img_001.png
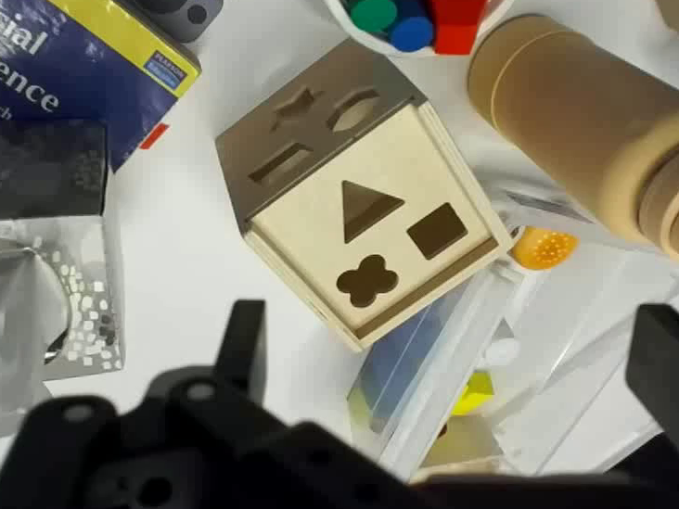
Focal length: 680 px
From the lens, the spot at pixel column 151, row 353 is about 638 millimeters away.
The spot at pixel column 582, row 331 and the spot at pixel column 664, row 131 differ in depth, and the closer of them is the spot at pixel column 664, row 131.
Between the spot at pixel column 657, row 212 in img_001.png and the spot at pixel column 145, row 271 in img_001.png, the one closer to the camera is the spot at pixel column 657, row 212 in img_001.png.
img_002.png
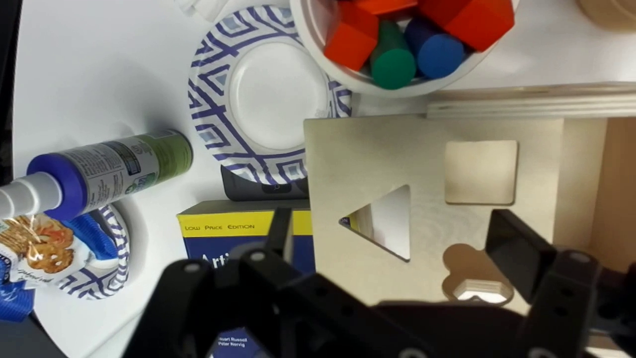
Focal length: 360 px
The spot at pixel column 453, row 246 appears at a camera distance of 212 millimeters.
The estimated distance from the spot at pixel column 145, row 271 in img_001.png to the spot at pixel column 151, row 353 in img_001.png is 97 millimeters.
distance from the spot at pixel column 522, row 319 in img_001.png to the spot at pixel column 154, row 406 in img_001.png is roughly 677 millimeters
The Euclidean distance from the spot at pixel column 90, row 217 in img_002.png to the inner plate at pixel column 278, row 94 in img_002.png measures 272 millimeters.
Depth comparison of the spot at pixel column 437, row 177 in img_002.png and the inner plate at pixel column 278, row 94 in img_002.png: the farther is the inner plate at pixel column 278, row 94 in img_002.png.
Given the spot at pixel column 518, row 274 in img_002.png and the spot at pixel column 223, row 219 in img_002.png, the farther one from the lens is the spot at pixel column 223, row 219 in img_002.png.
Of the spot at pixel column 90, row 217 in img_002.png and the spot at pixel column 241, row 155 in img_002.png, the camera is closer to the spot at pixel column 241, row 155 in img_002.png.
